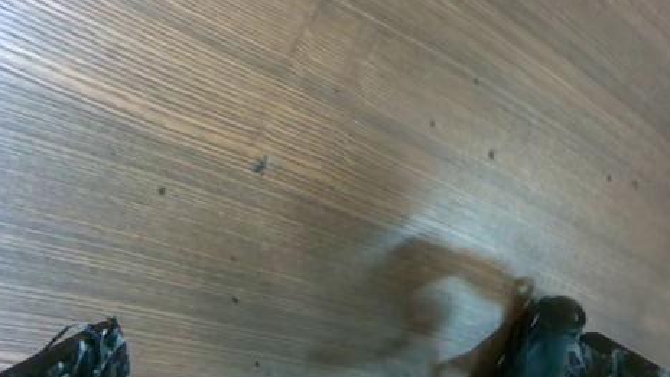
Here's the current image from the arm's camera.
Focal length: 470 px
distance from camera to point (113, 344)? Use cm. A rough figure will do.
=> roughly 9 cm
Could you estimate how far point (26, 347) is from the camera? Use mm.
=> roughly 223 mm
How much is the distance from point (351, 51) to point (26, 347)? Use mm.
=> roughly 217 mm
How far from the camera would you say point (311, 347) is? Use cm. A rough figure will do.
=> roughly 28 cm
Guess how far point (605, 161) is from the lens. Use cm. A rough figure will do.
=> roughly 35 cm
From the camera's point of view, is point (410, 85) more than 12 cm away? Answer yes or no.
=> yes
